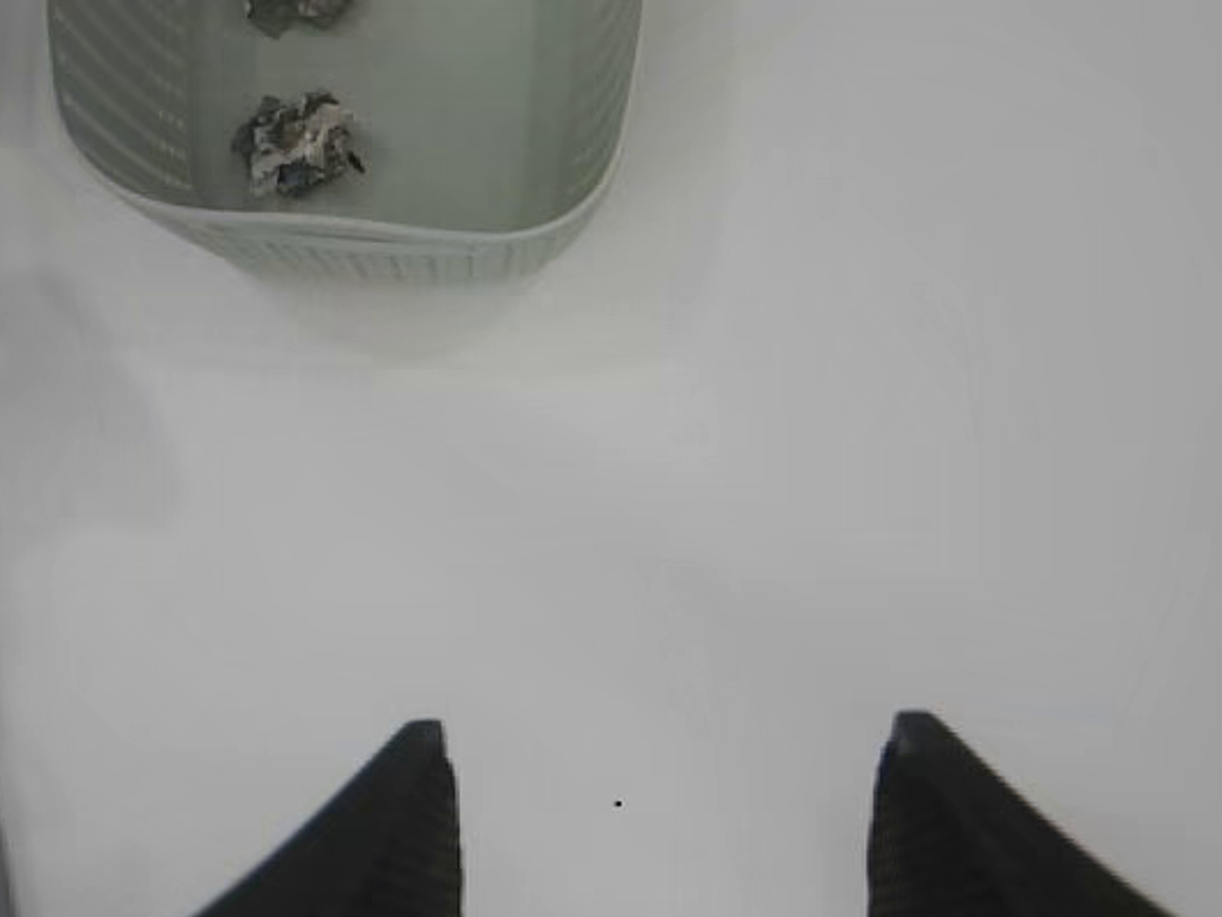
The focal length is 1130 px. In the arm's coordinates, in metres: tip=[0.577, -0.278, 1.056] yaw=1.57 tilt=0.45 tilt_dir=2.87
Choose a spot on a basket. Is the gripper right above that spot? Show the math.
Basket: pixel (486, 102)
Spot straight below the gripper: (546, 585)
Error right in the image ≈ -0.020 m
Error up in the image ≈ 0.169 m
Image right, in the arm's axes = (cos(yaw), sin(yaw)) = (cos(1.57), sin(1.57)) = (0.001, 1.000)
Image up, in the arm's axes = (-sin(yaw), cos(yaw)) = (-1.000, 0.001)
Move = error right * image right + error up * image up = -0.020 * (0.001, 1.000) + 0.169 * (-1.000, 0.001) = (-0.169, -0.020) m
Target = tip + move = (0.577, -0.278) + (-0.169, -0.020) = (0.408, -0.298) m
Distance to move = sqrt((-0.169)^2 + (-0.020)^2) = 0.170 m
Lined up (within 0.02 m)? 0.170 >= 0.02, so no
